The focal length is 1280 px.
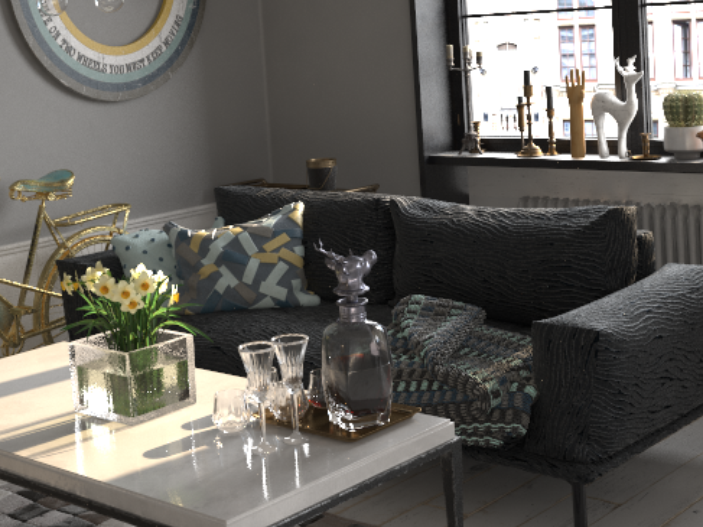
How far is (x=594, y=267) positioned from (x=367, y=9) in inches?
86.3

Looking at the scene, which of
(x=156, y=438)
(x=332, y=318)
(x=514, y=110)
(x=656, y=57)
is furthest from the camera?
(x=514, y=110)

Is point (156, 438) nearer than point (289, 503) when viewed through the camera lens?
No

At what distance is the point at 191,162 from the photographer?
590cm

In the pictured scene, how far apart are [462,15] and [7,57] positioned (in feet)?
6.57

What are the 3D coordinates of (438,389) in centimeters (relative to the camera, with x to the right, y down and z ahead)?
(24, 34, 364)

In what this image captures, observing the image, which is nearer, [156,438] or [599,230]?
[156,438]

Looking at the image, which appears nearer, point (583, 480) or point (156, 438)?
point (156, 438)

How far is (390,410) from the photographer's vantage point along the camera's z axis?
9.87 feet

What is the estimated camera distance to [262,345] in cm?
279

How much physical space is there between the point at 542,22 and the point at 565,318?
38324 mm

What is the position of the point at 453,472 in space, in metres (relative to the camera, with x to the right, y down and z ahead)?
(0.23, 0.46, 2.94)

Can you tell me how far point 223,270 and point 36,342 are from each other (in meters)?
1.18

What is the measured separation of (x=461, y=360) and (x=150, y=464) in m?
1.24

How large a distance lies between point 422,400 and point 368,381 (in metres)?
0.81

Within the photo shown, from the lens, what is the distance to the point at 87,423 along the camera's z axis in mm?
3039

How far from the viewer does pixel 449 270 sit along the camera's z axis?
422 cm

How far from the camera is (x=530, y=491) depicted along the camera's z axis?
3892mm

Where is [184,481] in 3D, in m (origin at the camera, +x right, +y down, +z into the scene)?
(-0.34, 0.44, 2.63)

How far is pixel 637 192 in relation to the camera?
5352 millimetres

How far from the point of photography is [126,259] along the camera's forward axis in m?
4.75

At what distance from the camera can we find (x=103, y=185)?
5.51 m

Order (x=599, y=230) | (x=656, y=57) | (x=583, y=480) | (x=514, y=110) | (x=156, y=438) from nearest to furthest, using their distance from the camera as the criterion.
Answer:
(x=156, y=438), (x=583, y=480), (x=599, y=230), (x=656, y=57), (x=514, y=110)
